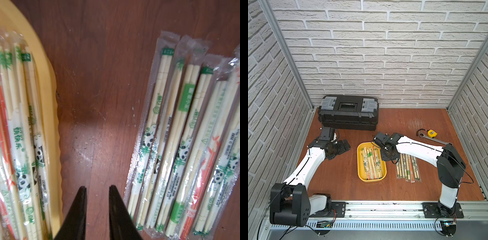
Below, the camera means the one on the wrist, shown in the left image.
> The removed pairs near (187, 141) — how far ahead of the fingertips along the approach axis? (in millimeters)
66 mm
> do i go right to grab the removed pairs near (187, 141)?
yes
